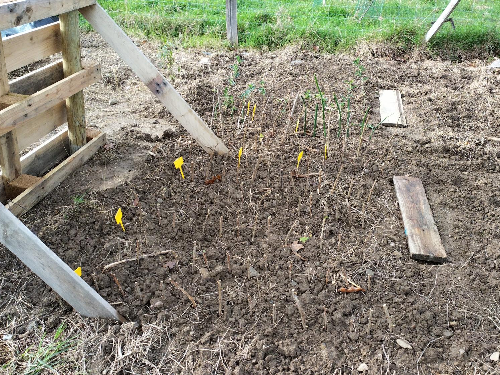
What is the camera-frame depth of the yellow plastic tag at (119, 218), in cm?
258.4
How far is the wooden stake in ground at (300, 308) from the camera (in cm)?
223.0
